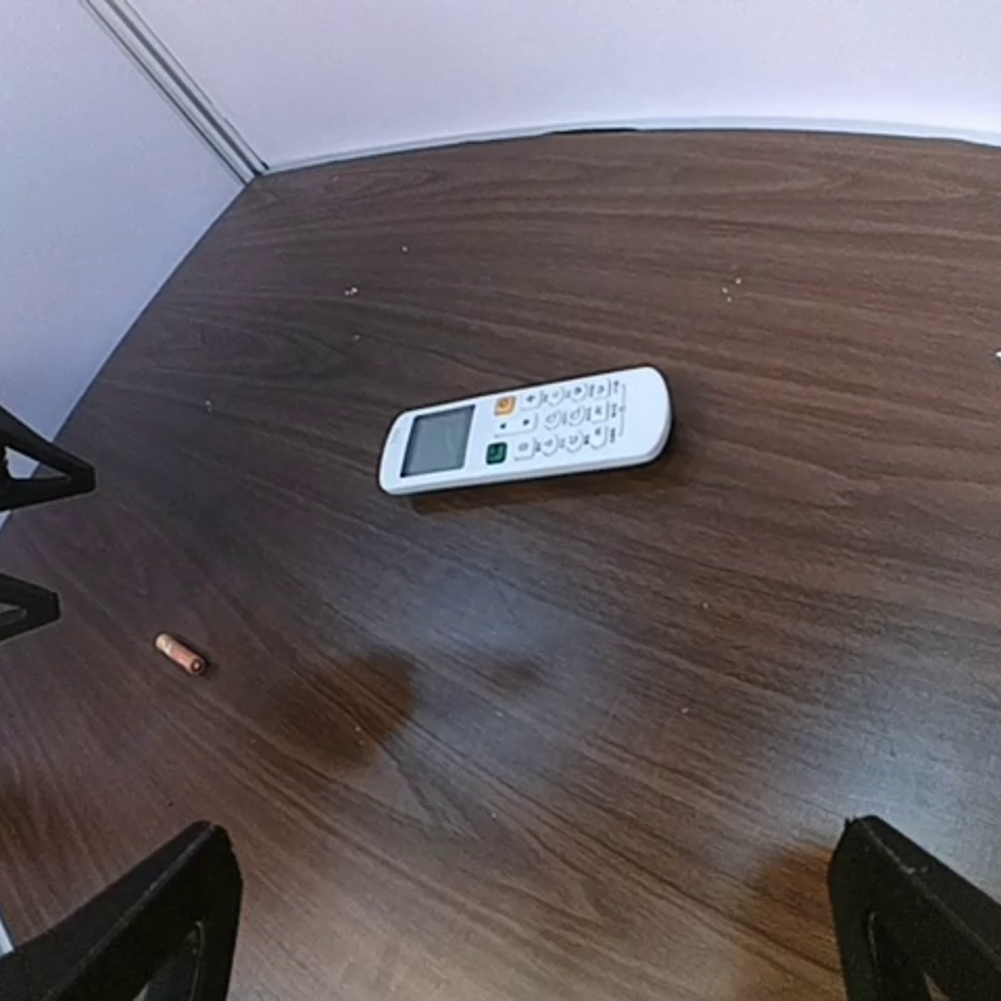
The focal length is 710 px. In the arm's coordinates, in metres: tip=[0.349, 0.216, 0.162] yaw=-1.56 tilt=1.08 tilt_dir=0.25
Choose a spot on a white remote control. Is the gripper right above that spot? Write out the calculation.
White remote control: pixel (595, 422)
Where the gripper would land: (723, 895)
Offset right in the image: about -0.024 m
Offset up in the image: about 0.190 m
Image right, in the arm's axes = (cos(yaw), sin(yaw)) = (cos(-1.56), sin(-1.56)) = (0.011, -1.000)
Image up, in the arm's axes = (-sin(yaw), cos(yaw)) = (1.000, 0.011)
Move = offset right * image right + offset up * image up = -0.024 * (0.011, -1.000) + 0.190 * (1.000, 0.011) = (0.190, 0.026) m
Goal = tip + move = (0.349, 0.216) + (0.190, 0.026) = (0.539, 0.242) m
Distance to move = sqrt(0.190^2 + 0.026^2) = 0.192 m
Lined up (within 0.02 m)? 0.192 >= 0.02, so no
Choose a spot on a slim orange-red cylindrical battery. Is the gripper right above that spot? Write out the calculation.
Slim orange-red cylindrical battery: pixel (165, 645)
Where the gripper would land: (723, 895)
Offset right in the image: about -0.296 m
Offset up in the image: about 0.136 m
Image right, in the arm's axes = (cos(yaw), sin(yaw)) = (cos(-1.56), sin(-1.56)) = (0.011, -1.000)
Image up, in the arm's axes = (-sin(yaw), cos(yaw)) = (1.000, 0.011)
Move = offset right * image right + offset up * image up = -0.296 * (0.011, -1.000) + 0.136 * (1.000, 0.011) = (0.133, 0.297) m
Goal = tip + move = (0.349, 0.216) + (0.133, 0.297) = (0.482, 0.513) m
Distance to move = sqrt(0.133^2 + 0.297^2) = 0.325 m
Lined up (within 0.02 m)? 0.325 >= 0.02, so no
